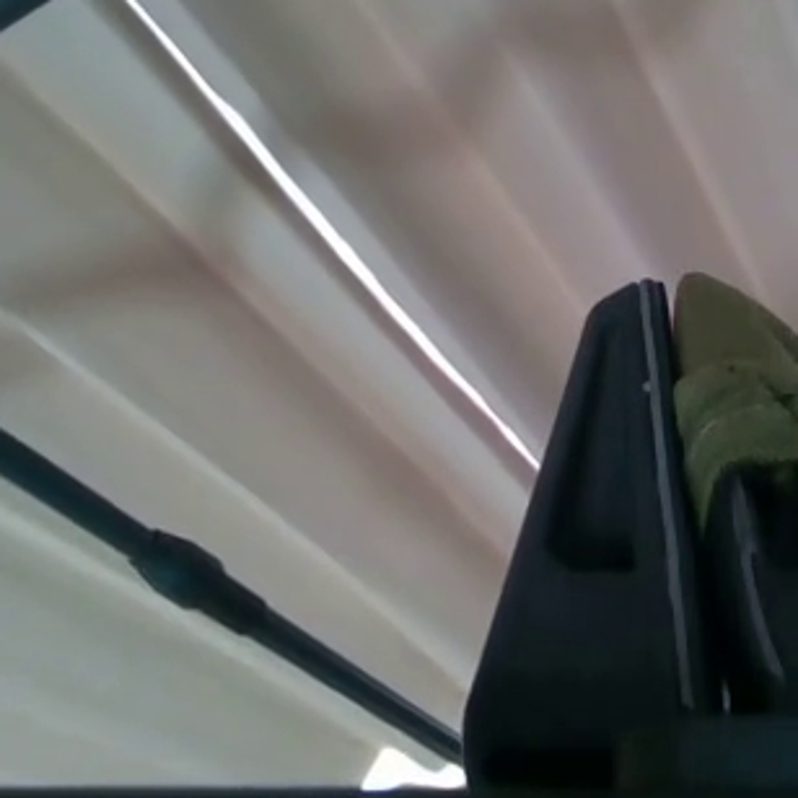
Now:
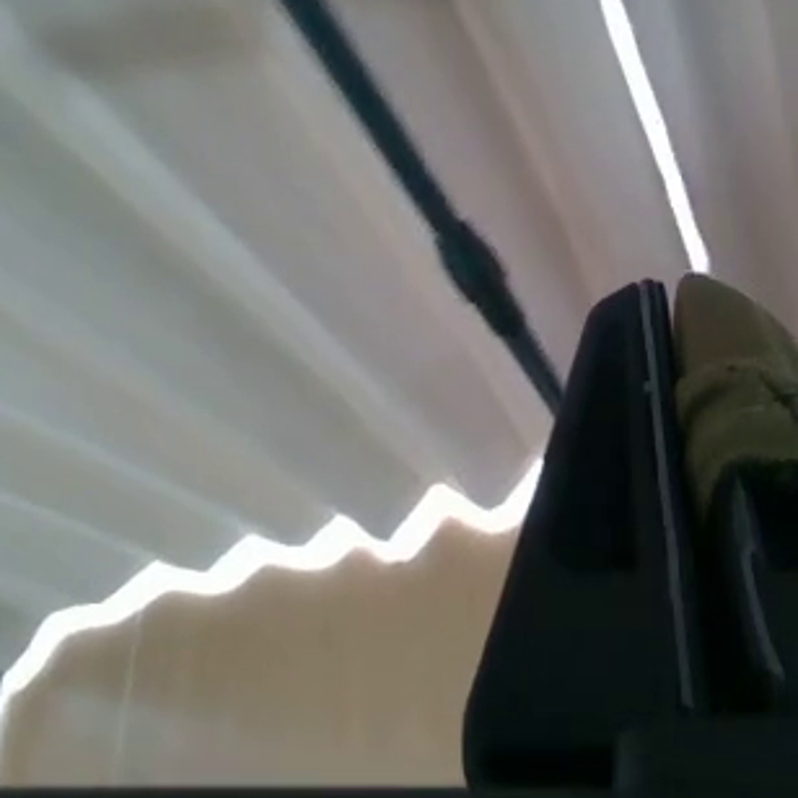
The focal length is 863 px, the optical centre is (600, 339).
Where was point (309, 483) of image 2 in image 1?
[240, 759]
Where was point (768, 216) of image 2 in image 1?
hidden
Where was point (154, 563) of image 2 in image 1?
out of view
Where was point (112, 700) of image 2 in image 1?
out of view
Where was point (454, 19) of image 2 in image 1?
[243, 306]
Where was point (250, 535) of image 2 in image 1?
out of view
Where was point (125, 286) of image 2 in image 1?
out of view
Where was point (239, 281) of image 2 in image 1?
[100, 573]
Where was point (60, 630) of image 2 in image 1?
out of view
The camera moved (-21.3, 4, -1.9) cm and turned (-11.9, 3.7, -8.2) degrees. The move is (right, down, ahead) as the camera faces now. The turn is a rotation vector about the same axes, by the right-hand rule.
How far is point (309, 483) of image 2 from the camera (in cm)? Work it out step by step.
Same point in image 1: (240, 759)
Lens distortion: small
Corrected for the turn = (240, 759) rotated by (11.9, -3.7, 8.2) degrees = (158, 509)
Parallax in x = 158 - 309 = -151 px
Pixels from centre = 158 - 600 = -442 px
Depth = (focal length * move right - pixels from centre * move ahead) / parallax = (863 * (-21.3) - (-442) * (-1.9)) / (-151) = (-18381.9 - 839.8) / (-151) = -19221.7 / (-151) = 127.3 cm
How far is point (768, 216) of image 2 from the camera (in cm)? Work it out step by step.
Same point in image 1: hidden, so can't triangulate
Estimated depth ~ 91.4 cm
